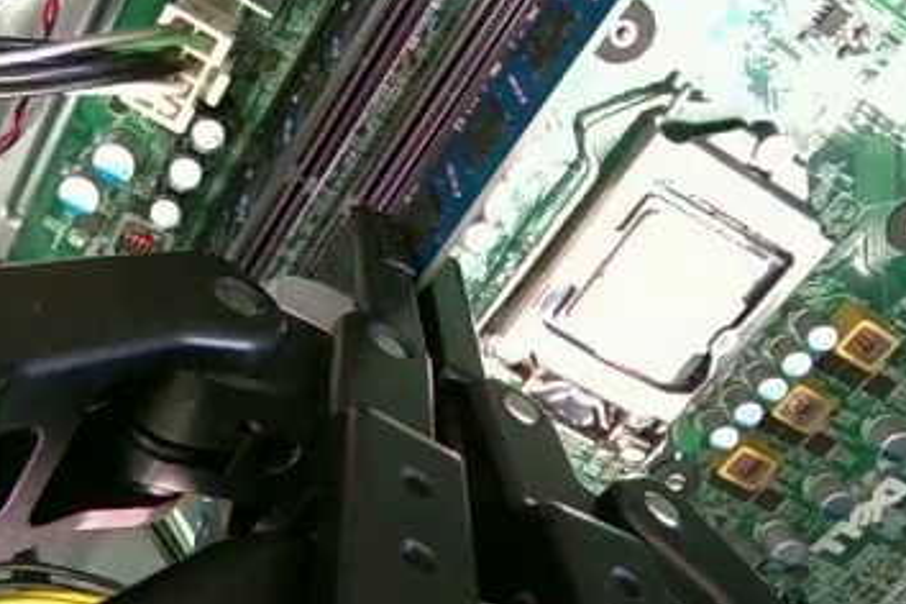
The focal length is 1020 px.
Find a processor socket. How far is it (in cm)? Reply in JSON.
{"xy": [671, 262], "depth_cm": 19.9}
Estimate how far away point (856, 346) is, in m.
0.208
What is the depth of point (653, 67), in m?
0.184
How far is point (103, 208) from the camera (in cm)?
19.9
